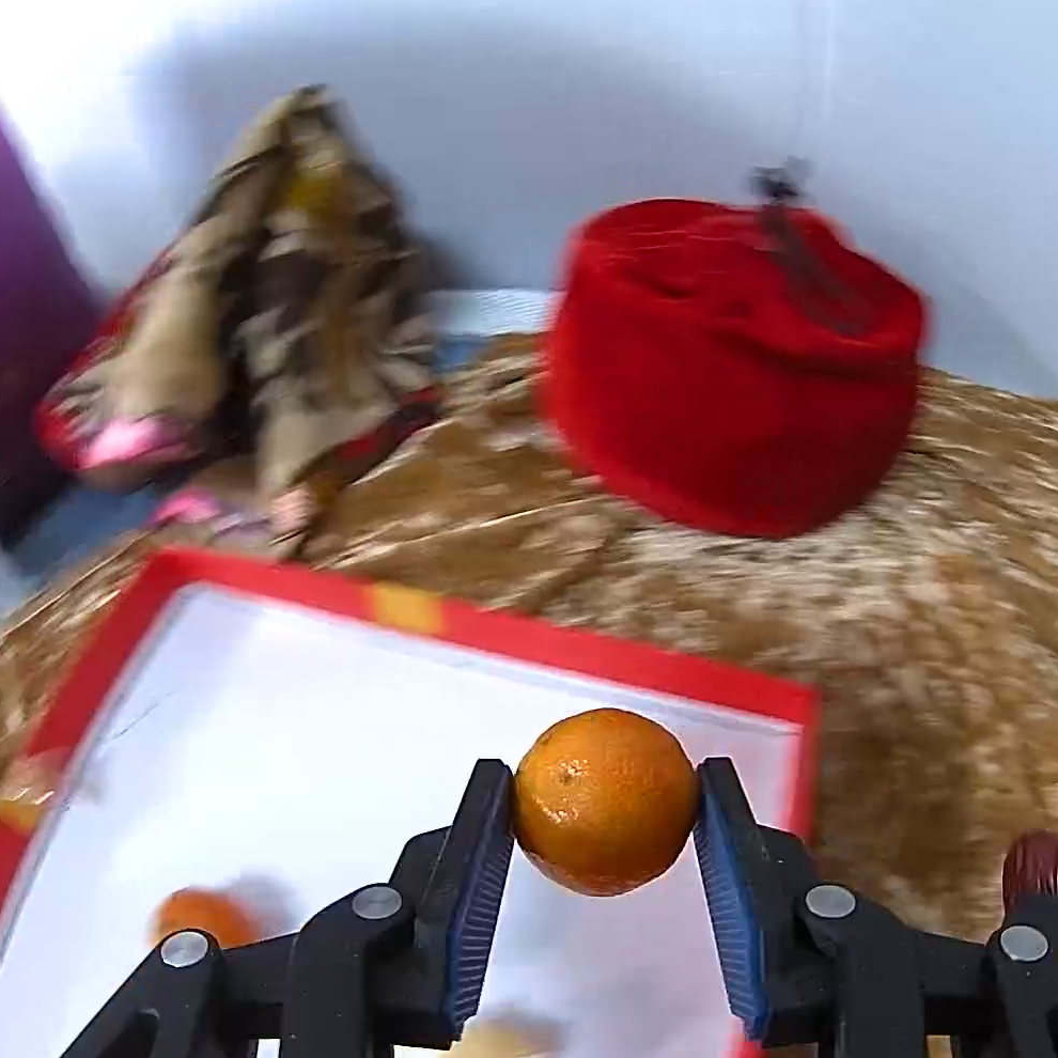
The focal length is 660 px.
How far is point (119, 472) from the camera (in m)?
0.292
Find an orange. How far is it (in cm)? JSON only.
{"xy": [607, 790], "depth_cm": 10.4}
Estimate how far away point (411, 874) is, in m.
0.084
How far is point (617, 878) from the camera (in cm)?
10.5
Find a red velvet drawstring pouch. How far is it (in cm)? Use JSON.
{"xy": [731, 366], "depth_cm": 21.1}
